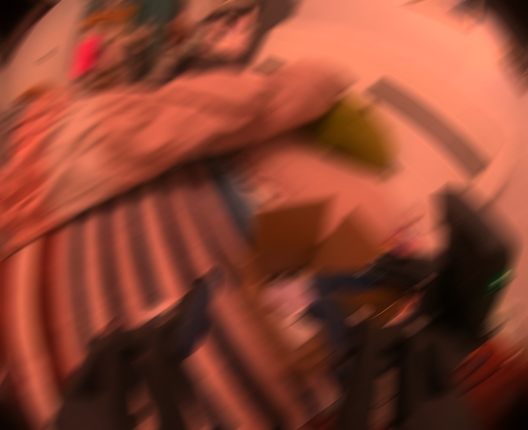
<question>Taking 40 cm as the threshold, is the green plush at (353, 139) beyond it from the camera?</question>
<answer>Yes</answer>
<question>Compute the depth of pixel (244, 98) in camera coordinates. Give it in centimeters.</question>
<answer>37.9 cm</answer>
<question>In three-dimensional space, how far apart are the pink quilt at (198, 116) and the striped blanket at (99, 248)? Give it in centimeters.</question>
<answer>34.0 cm</answer>
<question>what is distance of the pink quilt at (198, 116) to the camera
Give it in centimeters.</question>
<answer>38.6 cm</answer>
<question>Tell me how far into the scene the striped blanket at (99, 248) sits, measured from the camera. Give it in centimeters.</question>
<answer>28.1 cm</answer>
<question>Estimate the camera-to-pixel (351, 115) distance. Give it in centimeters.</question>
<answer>53.4 cm</answer>
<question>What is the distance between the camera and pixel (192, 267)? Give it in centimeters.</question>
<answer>33.1 cm</answer>
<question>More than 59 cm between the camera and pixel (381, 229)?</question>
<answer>No</answer>
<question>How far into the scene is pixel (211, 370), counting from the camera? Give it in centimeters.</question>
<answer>22.6 cm</answer>
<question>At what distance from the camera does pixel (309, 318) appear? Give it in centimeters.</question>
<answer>16.0 cm</answer>
